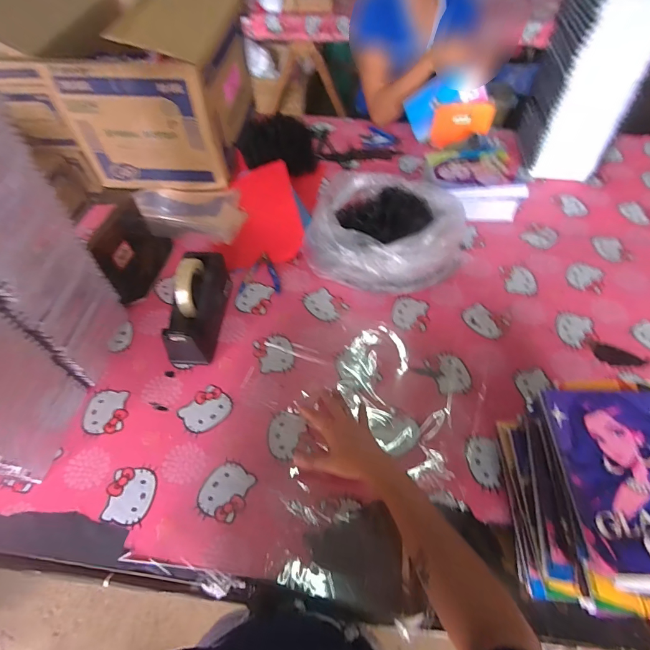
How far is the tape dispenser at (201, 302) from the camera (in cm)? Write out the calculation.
Endpoints: (208, 252), (185, 367)
True span ≈ 21.3 cm
Span in the image = √((208 − 185)² + (367 − 252)²) = 117 px
Focal length ≈ 380 px
Depth = focal length × true span / span in the image = 380 × 21.3 / 117 = 69.2 cm
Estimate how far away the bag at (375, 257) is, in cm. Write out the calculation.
Endpoints: (305, 232), (468, 232)
True span ≈ 33.4 cm
Span in the image = 468 − 305 = 163 px
Depth = focal length × true span / span in the image = 380 × 33.4 / 163 = 77.9 cm
